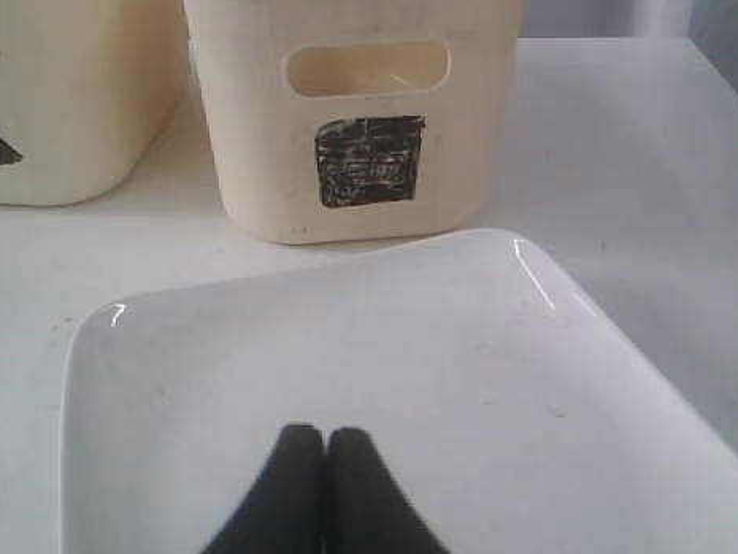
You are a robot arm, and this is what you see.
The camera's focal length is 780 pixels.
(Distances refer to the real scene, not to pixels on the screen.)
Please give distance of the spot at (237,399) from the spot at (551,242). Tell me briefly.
About 21.1cm, straight-line.
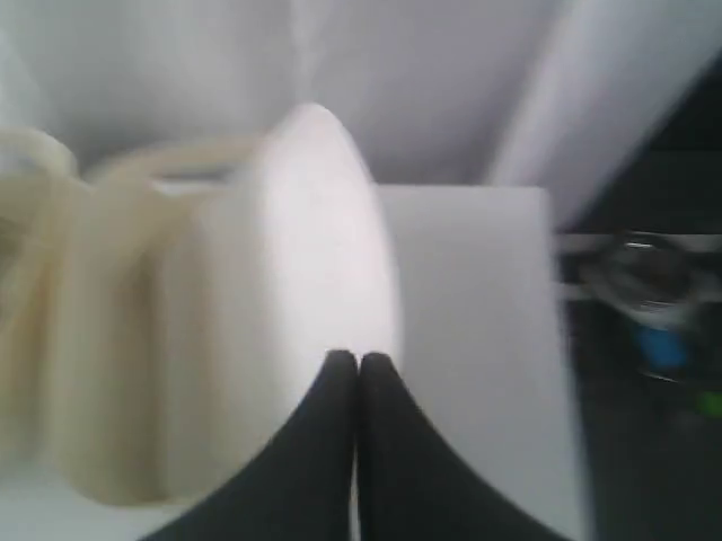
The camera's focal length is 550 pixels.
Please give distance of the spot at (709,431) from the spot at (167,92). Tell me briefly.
About 109.2cm, straight-line.
